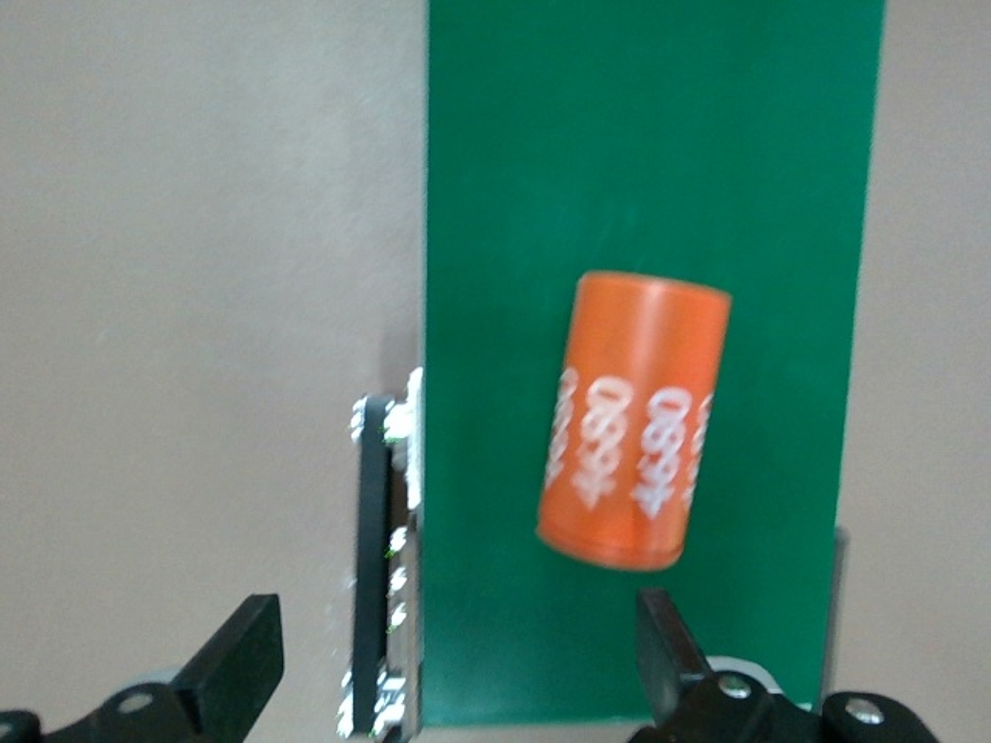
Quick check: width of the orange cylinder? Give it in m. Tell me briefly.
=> 0.046m, roughly.
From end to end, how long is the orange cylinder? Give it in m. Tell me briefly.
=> around 0.090m
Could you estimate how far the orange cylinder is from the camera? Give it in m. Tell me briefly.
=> Somewhere near 0.177m.
